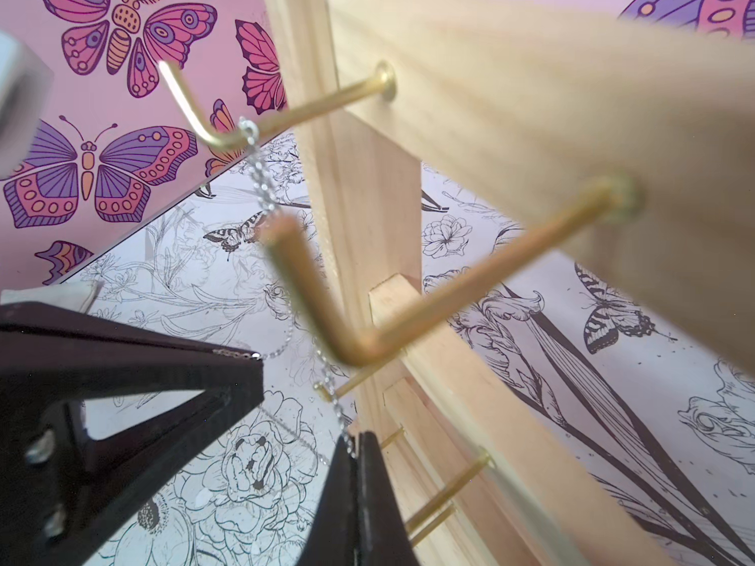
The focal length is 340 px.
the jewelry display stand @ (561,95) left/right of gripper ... right
